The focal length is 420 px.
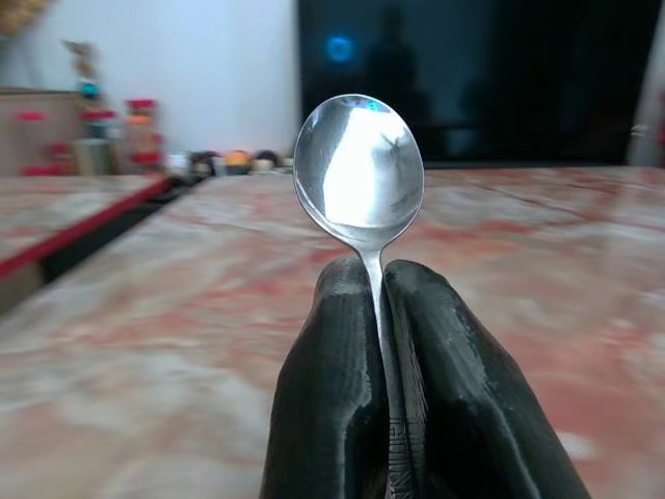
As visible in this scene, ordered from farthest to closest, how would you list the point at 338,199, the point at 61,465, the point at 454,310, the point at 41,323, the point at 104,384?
the point at 41,323
the point at 104,384
the point at 61,465
the point at 338,199
the point at 454,310

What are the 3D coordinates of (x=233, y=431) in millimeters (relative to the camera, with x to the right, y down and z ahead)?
(-51, 98, 218)

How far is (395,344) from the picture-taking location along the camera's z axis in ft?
0.255

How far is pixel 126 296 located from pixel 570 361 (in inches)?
13.78

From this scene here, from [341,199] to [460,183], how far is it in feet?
2.356

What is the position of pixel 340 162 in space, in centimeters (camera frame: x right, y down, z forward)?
(0.3, -2.4, 12.2)

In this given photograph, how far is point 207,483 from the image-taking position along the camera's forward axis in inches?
7.44

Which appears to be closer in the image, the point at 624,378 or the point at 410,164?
the point at 410,164

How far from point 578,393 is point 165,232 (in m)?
0.471

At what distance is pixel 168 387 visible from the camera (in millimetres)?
253

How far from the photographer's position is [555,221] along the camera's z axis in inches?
20.22

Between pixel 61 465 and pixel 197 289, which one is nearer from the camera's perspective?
pixel 61 465

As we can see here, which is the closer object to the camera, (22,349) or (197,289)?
(22,349)

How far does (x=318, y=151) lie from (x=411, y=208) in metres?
0.032

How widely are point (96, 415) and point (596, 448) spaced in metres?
0.261

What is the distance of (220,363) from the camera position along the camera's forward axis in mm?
274

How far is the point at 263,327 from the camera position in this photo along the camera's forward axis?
0.314m

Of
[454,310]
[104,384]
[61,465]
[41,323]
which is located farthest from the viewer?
[41,323]

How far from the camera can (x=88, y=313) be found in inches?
13.52

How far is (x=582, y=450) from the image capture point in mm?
198

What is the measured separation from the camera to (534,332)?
0.959 feet

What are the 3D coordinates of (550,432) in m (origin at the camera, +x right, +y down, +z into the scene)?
(0.031, 0.026, 0.058)

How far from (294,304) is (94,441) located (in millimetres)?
168
